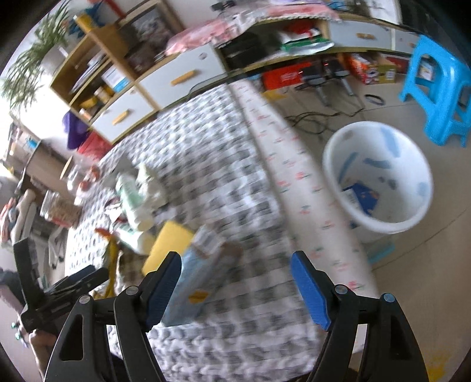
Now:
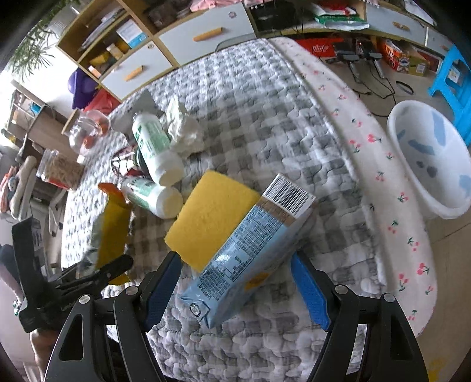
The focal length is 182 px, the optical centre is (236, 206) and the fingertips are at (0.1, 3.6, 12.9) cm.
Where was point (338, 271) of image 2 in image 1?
[263, 291]
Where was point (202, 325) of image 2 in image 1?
[171, 332]
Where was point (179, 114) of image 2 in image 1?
[146, 179]
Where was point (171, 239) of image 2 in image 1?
[146, 270]
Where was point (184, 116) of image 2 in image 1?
[149, 180]
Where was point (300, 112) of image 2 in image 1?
[239, 163]
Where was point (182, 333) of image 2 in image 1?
[159, 339]
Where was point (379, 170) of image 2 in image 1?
[304, 204]
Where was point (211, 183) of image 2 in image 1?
[169, 230]
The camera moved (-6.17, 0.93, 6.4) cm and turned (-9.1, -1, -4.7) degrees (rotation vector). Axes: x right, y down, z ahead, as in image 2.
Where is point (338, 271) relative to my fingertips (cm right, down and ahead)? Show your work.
Match in image 1: (263, 291)
Lens distortion: too large to triangulate
Depth ≈ 13.1 cm
Right of the camera ≈ 8.8 cm
Down from the camera ≈ 5.6 cm
Offset = (right, down, depth) - fingertips = (8.8, 5.6, 13.1) - (0.1, 3.6, 12.9) = (8.7, 2.0, 0.2) cm
Would the fingertips close on that exact spot? no
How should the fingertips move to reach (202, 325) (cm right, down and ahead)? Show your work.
Match in image 1: (171, 332)
Lens distortion: too large to triangulate
Depth ≈ 15.5 cm
Right of the camera ≈ -3.5 cm
Down from the camera ≈ 12.2 cm
Offset = (right, down, depth) - fingertips = (-3.5, 12.2, 15.5) - (0.1, 3.6, 12.9) = (-3.6, 8.6, 2.6) cm
Would the fingertips close on that exact spot? no
